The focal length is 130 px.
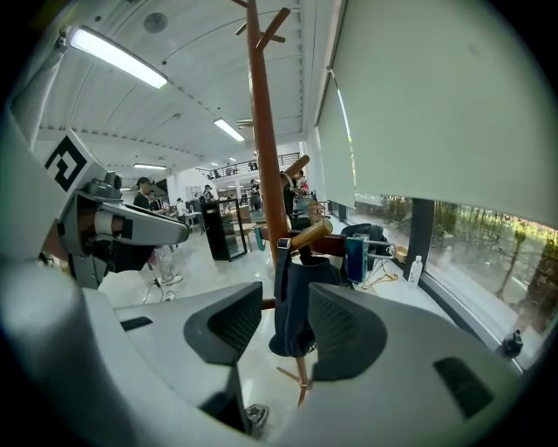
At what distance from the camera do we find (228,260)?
228.1 centimetres

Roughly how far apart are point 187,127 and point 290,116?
8.638ft

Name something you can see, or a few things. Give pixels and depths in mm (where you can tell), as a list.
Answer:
- dark bag (292, 288)
- coat stand (265, 175): 188 mm

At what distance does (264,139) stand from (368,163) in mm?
1195

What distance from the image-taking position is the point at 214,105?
6.369 feet

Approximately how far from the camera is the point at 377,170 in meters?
0.876

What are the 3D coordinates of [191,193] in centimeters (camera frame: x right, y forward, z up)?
(-369.8, 474.0, 111.8)

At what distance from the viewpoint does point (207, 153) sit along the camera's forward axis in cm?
424.9

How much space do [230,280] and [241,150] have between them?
4255 mm

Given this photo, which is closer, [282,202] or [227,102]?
[282,202]

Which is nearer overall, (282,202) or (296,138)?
(282,202)

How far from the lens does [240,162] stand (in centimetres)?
459.4

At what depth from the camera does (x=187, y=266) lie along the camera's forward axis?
213.9 cm

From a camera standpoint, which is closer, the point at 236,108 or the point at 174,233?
the point at 174,233

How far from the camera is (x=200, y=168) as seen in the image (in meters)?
4.729

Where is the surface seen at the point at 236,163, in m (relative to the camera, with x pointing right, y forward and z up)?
(-1.692, 4.614, 2.152)

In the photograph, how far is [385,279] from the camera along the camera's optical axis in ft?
2.307

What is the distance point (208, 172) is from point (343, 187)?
5.046m
